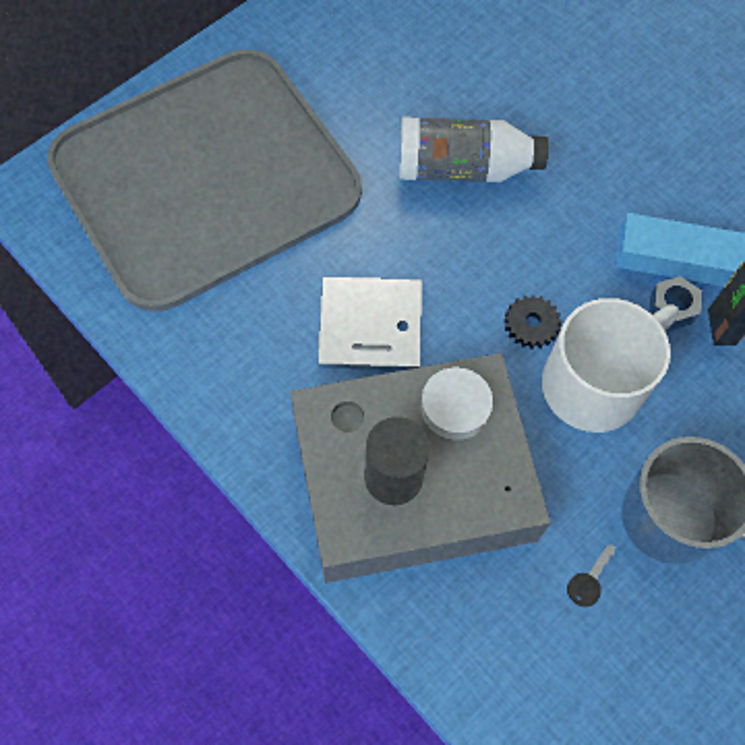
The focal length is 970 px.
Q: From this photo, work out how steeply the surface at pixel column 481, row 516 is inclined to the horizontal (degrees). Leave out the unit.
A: 0
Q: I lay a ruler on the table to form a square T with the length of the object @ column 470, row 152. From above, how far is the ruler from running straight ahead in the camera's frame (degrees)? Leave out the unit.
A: 2
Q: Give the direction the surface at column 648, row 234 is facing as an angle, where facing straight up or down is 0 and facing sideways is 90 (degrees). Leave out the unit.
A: 0
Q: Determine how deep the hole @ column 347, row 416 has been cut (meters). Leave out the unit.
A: 0.010
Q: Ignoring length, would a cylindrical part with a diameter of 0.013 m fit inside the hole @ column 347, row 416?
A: yes
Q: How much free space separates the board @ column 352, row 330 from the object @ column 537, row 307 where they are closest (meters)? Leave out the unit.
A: 0.073
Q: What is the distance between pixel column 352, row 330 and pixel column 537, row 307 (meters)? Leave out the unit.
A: 0.162
